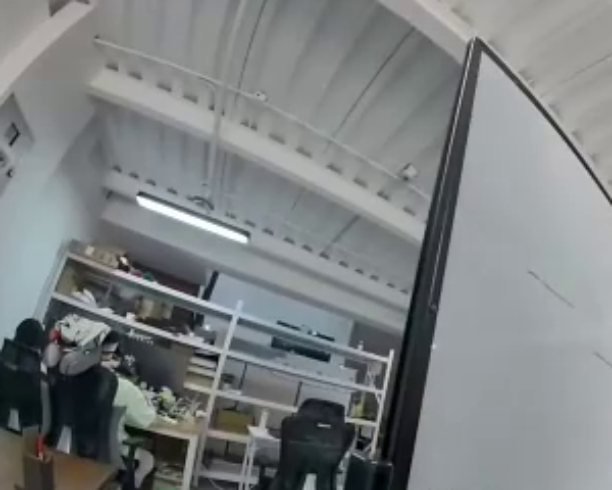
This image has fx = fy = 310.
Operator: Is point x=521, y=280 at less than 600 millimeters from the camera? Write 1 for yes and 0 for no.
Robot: 1
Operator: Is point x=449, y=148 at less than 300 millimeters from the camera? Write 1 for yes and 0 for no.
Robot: 0
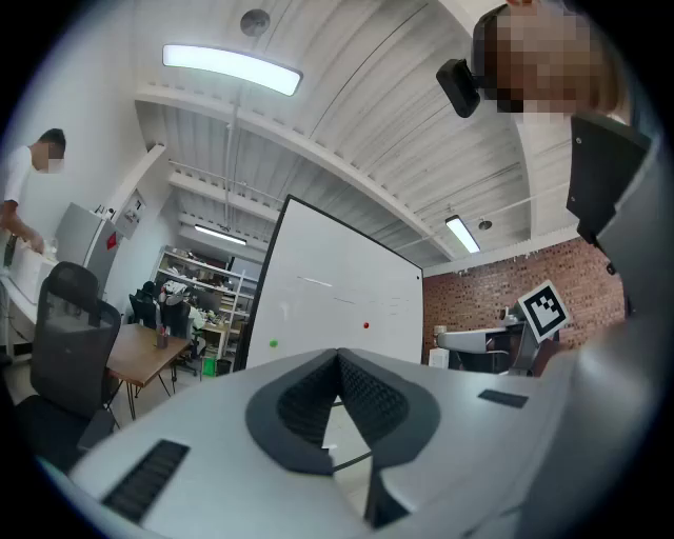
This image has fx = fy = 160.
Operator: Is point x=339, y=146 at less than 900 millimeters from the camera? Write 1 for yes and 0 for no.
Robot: 0
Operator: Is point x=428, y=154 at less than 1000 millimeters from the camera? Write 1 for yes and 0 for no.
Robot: 0
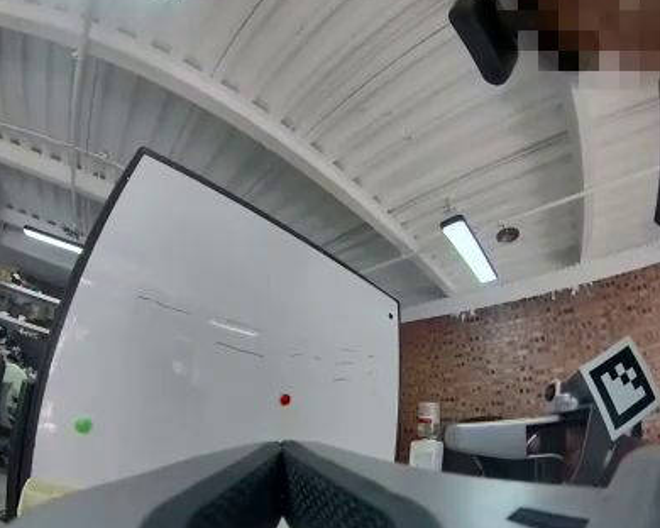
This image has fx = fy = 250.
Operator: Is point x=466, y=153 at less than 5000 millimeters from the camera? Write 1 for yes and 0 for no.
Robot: 1
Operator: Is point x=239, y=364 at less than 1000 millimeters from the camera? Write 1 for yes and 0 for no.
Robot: 1
